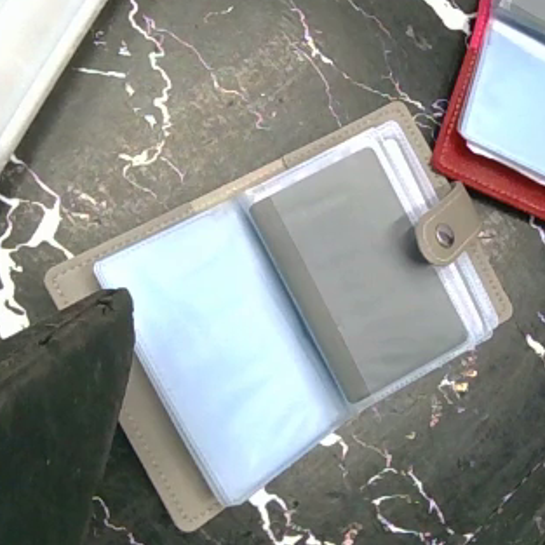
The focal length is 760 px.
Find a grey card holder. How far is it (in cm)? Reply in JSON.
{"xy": [211, 376], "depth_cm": 26.1}
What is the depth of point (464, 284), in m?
0.30
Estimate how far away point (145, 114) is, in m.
0.29
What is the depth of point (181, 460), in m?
0.26
